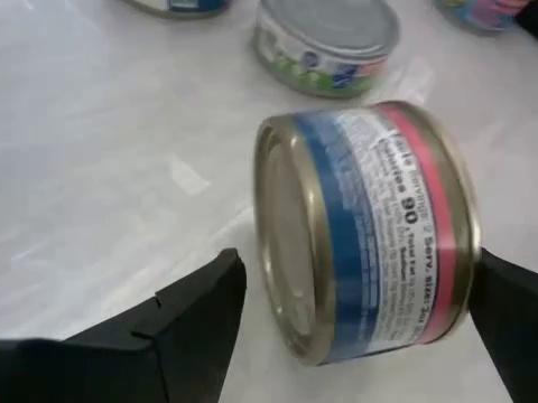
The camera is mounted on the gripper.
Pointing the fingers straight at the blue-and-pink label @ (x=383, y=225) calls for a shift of 0.2 in to the right and 0.9 in up.
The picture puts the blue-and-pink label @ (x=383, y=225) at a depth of 3.3 in.
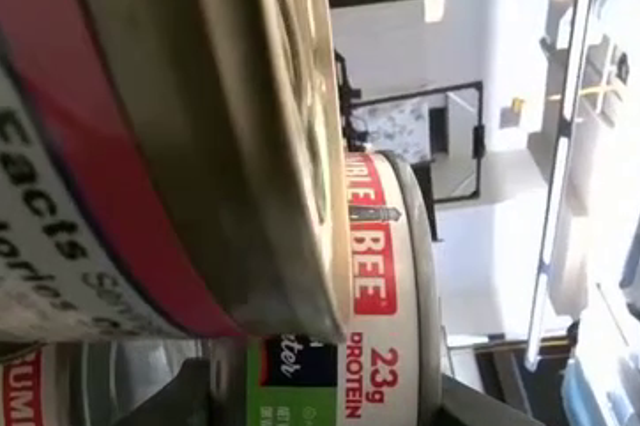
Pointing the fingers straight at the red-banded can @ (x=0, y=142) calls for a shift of 1.1 in to the left and 2.0 in up.
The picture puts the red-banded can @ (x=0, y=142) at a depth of 1.7 in.
